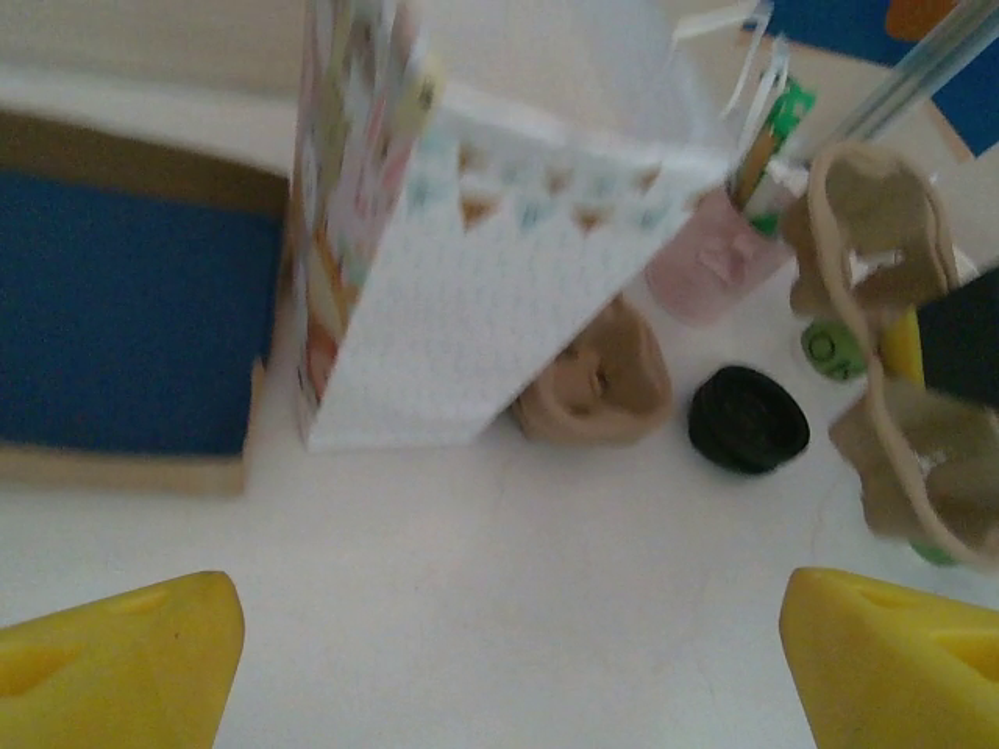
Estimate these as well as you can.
- Which side of the photo is the round black lid on, left or right?
- Right.
- After a vertical flip (top swapped with bottom), which half of the image would the round black lid be in, left or right?
- Right.
